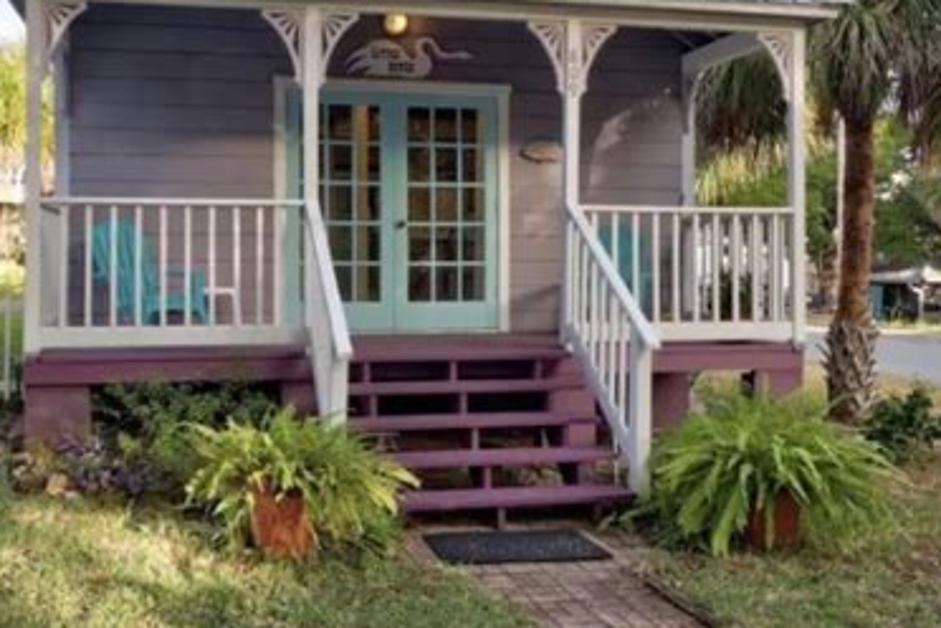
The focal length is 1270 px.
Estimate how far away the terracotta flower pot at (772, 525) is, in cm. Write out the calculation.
Opposite edges: (779, 491), (779, 550)
True span ≈ 30.0 cm
Span in pixels = 550 − 491 = 59 px
Distance from the camera = focal length × true span ÷ span in pixels = 1270 × 30.0 ÷ 59 = 645.8 cm
